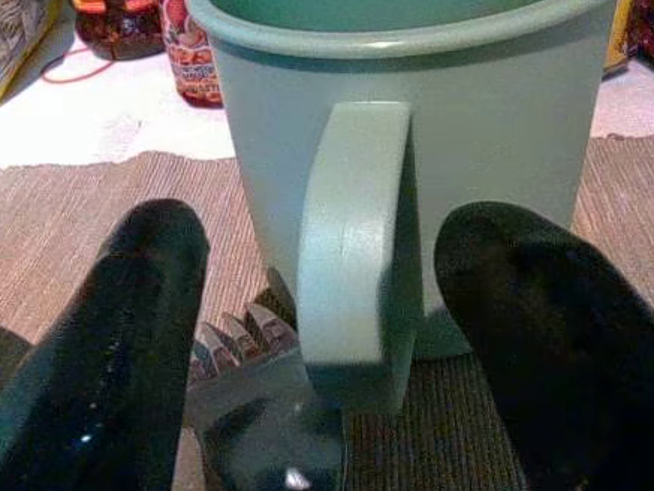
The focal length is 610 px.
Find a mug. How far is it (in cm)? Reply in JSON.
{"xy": [409, 48], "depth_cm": 8.5}
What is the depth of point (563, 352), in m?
0.066
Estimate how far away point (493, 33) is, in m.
0.085
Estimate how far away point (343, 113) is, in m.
0.092
